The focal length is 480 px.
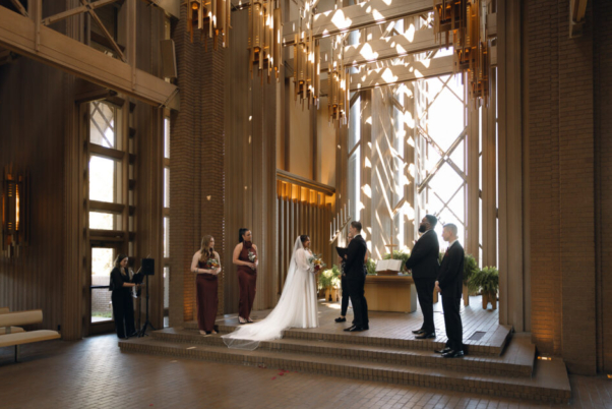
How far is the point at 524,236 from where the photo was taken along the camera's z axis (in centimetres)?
829

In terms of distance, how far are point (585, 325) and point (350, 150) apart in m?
10.8

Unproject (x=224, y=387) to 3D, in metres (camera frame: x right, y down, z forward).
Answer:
(-1.05, 2.34, 6.15)

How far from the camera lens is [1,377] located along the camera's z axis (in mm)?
6825

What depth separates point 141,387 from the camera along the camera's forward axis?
6.22 m

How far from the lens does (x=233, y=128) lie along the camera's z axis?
441 inches

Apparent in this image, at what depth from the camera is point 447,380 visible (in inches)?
235

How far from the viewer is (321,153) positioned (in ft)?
54.6

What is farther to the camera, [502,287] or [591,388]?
[502,287]

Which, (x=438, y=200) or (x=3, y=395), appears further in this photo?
(x=438, y=200)

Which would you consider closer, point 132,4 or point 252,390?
point 252,390

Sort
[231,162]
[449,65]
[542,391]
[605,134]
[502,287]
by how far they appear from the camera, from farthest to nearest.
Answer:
[449,65], [231,162], [502,287], [605,134], [542,391]

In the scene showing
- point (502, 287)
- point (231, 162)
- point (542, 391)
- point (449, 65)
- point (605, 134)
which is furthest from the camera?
point (449, 65)

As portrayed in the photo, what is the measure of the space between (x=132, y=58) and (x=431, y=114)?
33.9 feet

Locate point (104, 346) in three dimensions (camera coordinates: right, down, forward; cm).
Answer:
(-382, 269, 912)

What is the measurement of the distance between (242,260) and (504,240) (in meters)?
4.83

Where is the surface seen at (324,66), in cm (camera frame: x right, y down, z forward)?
(57, -414, 1441)

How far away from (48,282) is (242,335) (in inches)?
190

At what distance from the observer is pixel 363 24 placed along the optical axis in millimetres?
10871

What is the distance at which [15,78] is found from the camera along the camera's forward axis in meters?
11.2

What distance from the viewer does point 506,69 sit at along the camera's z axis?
873 cm

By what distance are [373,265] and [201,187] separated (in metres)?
4.53

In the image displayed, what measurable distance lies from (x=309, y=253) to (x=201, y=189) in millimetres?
2889
